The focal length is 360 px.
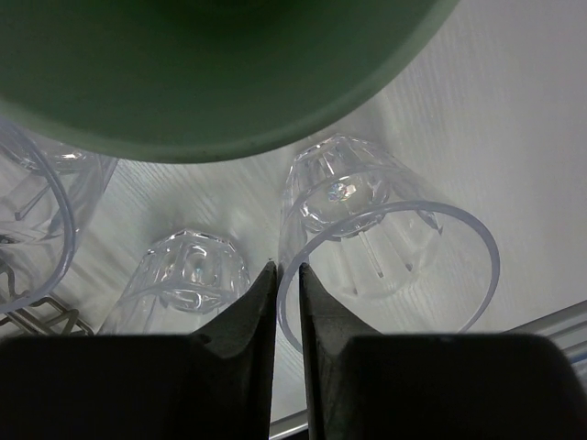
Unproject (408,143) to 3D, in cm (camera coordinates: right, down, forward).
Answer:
(6.5, -4.3, 19.8)

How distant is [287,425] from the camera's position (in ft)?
1.101

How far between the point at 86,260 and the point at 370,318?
19.6 cm

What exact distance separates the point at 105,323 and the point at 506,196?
27.3 cm

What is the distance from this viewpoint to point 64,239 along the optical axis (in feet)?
0.670

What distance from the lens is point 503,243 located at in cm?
24.5

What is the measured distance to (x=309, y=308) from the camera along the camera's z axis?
9.6 cm

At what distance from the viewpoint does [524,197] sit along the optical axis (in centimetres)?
22.7

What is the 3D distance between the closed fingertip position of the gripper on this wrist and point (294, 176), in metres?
0.067

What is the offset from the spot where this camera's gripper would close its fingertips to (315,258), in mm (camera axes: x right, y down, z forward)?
(17, 3, 78)

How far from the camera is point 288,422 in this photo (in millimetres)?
332

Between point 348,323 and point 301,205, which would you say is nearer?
point 348,323

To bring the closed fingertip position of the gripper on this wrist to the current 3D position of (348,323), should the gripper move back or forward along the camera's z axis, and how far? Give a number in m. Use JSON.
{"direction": "back", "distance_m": 0.063}

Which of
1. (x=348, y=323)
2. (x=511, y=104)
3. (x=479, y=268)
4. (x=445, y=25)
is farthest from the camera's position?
(x=479, y=268)

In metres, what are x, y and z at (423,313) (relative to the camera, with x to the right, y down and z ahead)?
(0.101, 0.071, 0.274)

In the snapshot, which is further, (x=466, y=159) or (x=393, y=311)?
(x=393, y=311)

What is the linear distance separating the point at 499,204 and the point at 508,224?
0.020 metres

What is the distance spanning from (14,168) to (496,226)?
28.5cm

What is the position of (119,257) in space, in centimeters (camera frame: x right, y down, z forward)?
(-10.4, 2.2, 21.5)

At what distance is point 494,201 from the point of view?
0.226m

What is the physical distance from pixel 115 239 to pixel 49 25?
0.547ft

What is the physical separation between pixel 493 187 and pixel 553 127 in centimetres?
4.4

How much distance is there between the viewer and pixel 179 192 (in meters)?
0.197

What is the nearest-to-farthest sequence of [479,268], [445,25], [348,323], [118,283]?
[348,323], [445,25], [118,283], [479,268]

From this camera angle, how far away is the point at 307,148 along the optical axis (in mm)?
193

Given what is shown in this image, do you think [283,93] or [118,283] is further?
[118,283]

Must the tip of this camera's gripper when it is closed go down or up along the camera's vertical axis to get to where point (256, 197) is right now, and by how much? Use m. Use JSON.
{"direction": "up", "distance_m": 0.034}
